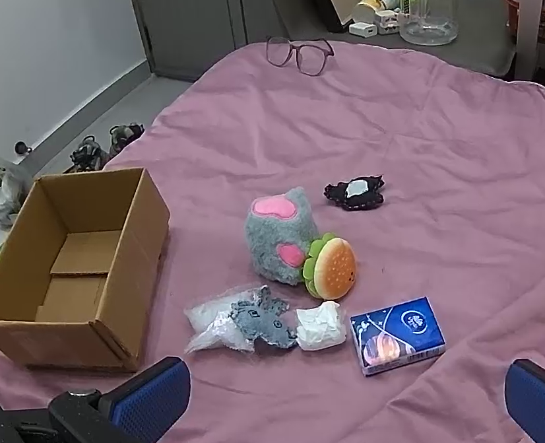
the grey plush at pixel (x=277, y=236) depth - 17.9 inches
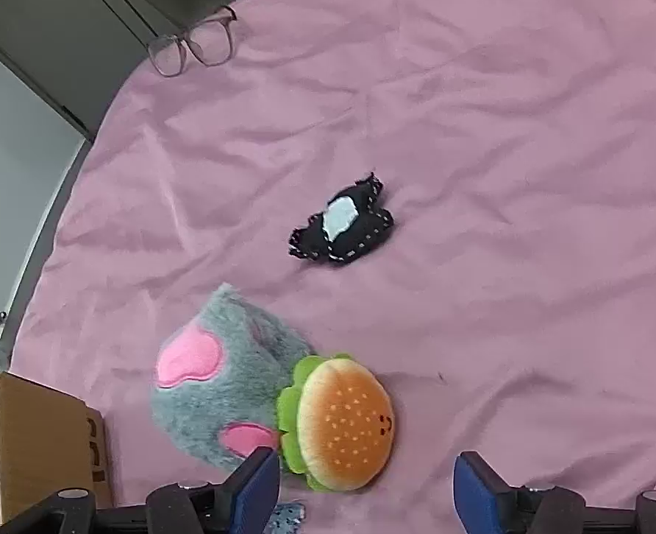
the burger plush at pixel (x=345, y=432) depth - 9.0 inches
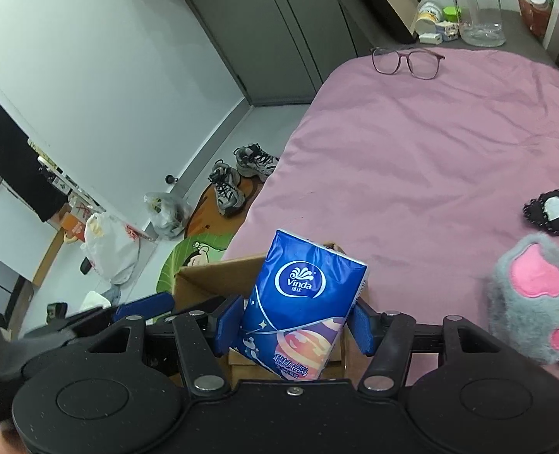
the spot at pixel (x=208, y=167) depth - 53.6 inches
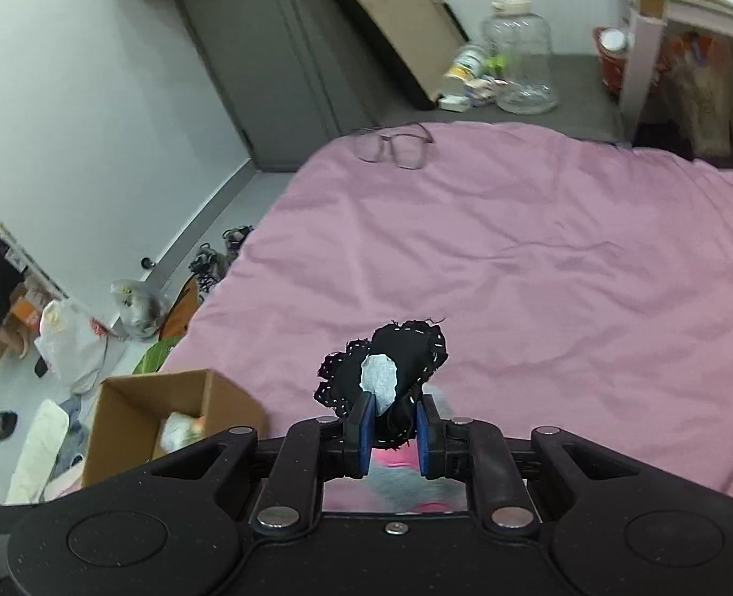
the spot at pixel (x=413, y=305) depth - 15.3 inches
